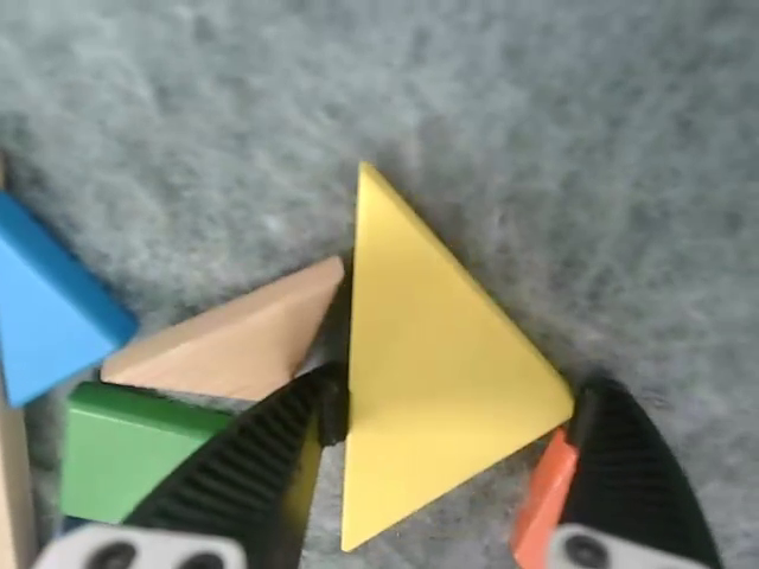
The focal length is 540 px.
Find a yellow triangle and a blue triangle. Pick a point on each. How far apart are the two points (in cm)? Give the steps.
Yellow triangle: at (452, 390), depth ≈ 10.6 cm
Blue triangle: at (62, 325), depth ≈ 10.2 cm
Offset across the image ≈ 7.5 cm
Depth offset = 10.6 - 10.2 = 0.4 cm
Straight-line distance = √(offset across the image² + depth offset²) = √(7.5² + 0.4²) = 7.5 cm
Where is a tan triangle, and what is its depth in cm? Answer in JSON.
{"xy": [241, 349], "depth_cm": 10.3}
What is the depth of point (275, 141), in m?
0.092
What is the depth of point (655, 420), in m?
0.113
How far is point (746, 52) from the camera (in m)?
0.081
